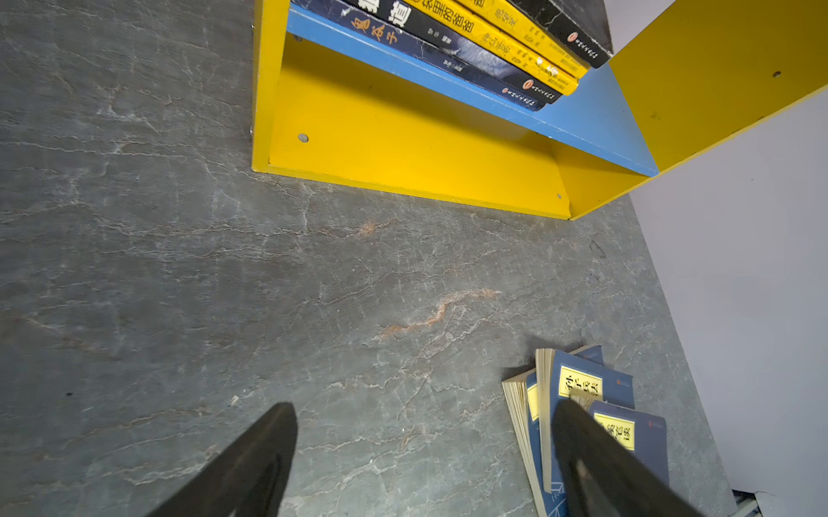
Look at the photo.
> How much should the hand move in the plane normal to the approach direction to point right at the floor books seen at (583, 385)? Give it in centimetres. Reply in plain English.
To center the floor books seen at (583, 385) on the tool axis, the gripper moves 20.0 centimetres right and 20.2 centimetres down.
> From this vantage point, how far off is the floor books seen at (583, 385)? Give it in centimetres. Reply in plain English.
The floor books seen at (583, 385) are at a depth of 35.1 centimetres.
